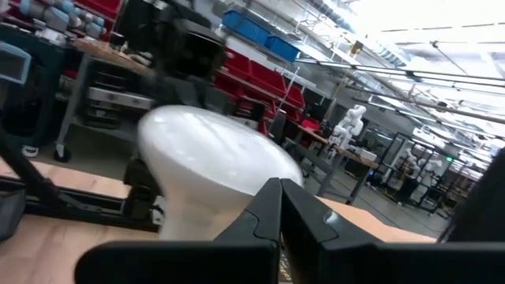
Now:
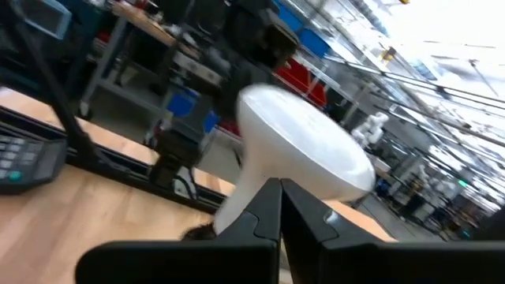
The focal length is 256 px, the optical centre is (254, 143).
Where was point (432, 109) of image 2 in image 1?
[407, 93]
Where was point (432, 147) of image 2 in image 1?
[414, 130]
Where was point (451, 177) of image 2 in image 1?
[437, 155]
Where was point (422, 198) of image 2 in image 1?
[414, 180]
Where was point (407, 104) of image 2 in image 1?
[383, 92]
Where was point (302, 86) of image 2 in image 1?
[278, 91]
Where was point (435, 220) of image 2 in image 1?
[431, 199]
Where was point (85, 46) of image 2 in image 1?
[52, 87]
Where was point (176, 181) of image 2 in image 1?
[153, 211]
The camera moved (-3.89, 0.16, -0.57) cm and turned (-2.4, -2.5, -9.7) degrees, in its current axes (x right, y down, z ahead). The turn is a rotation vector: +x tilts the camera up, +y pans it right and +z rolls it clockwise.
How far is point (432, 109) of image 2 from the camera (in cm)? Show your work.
In image 1: (407, 93)
Lens distortion: small
With the camera's turn undone = (407, 93) rotated by (2.4, 2.5, 9.7) degrees = (431, 109)
Disparity in x = 431 − 432 = -1 px, too small to triangulate
Estimated depth ≈ 505.0 cm
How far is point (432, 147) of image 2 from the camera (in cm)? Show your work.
In image 1: (414, 130)
Lens distortion: small
With the camera's turn undone = (414, 130) rotated by (2.4, 2.5, 9.7) degrees = (431, 148)
Disparity in x = 431 − 432 = -1 px, too small to triangulate
Estimated depth ≈ 516.4 cm
